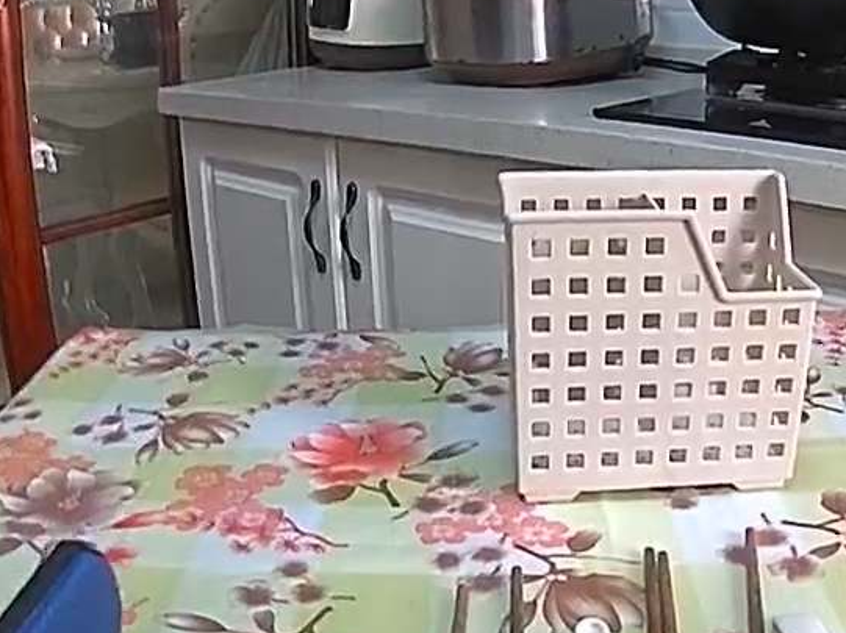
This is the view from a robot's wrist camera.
**Question:** If the camera wanted to lean toward the basket at pixel (665, 311), which way would it lean, left or right?
**Answer:** Right.

**Question:** Moving the basket at pixel (665, 311) away from the photo's centre by pushing: which side is the pusher on, left or right?
**Answer:** Left.

